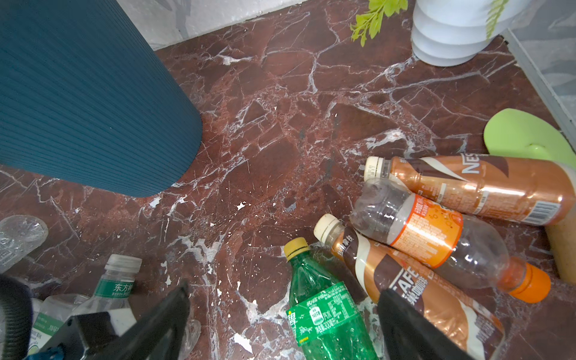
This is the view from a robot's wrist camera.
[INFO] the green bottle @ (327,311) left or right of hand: right
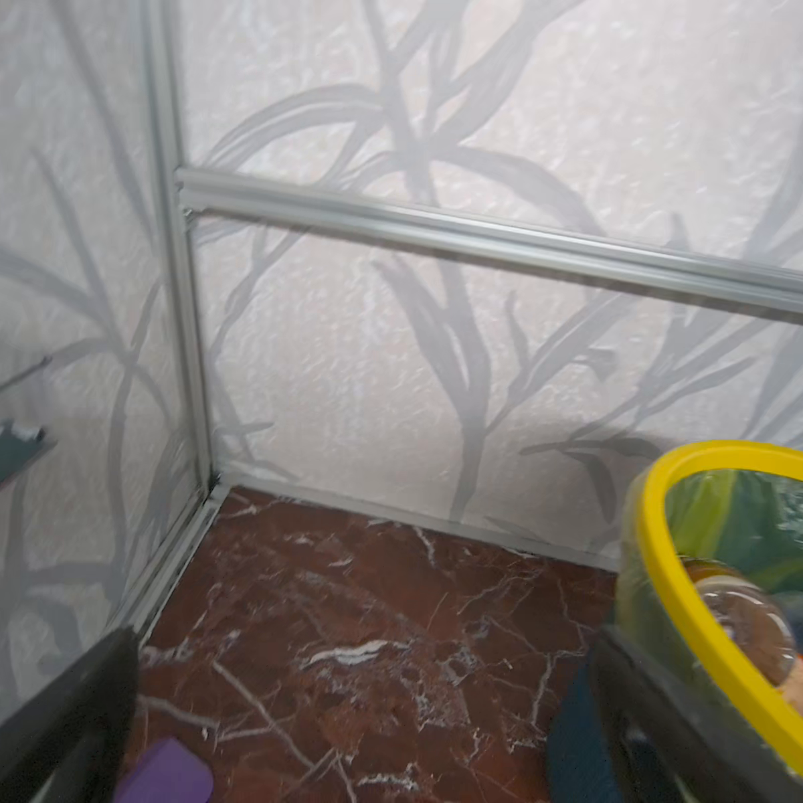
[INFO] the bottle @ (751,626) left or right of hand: right
